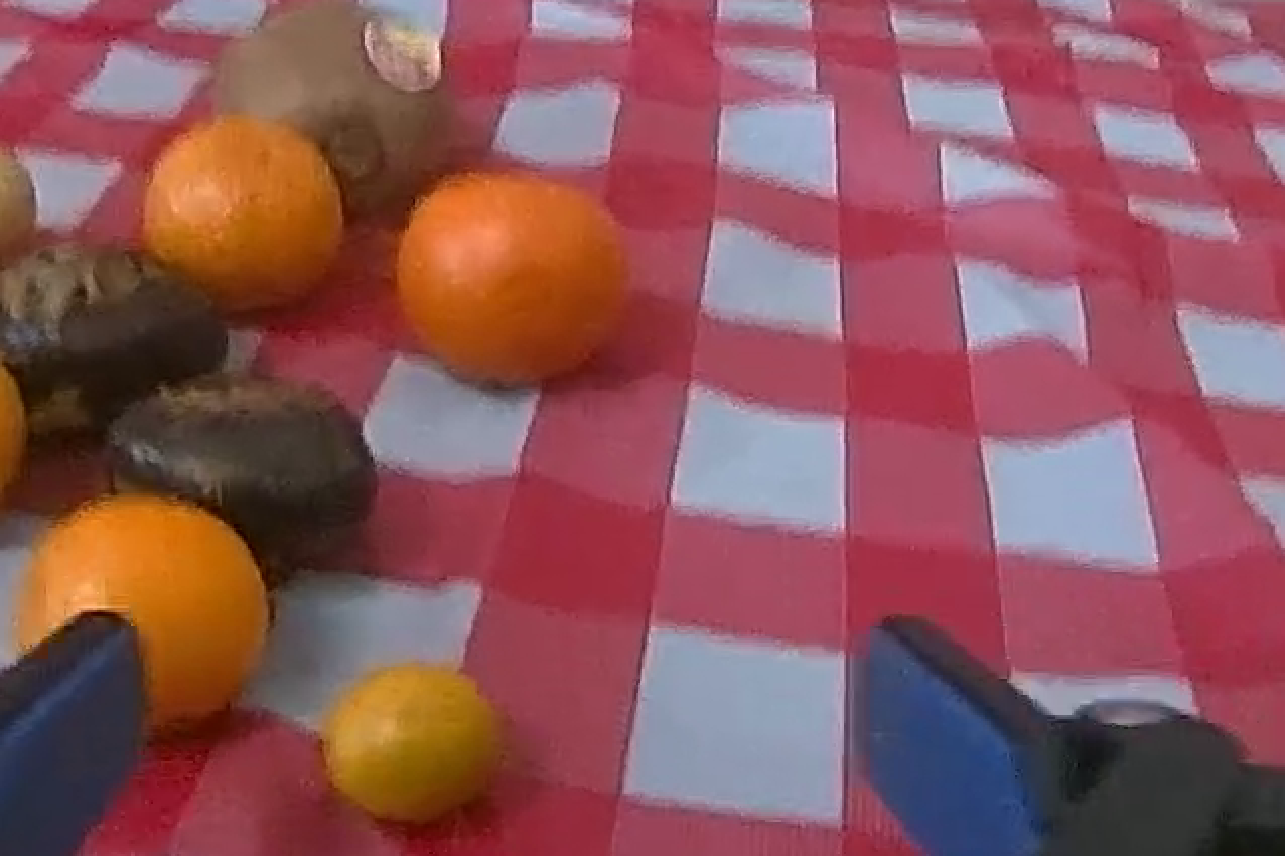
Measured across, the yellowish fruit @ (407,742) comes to 22 mm.
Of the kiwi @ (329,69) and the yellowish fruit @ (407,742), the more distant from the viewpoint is the kiwi.
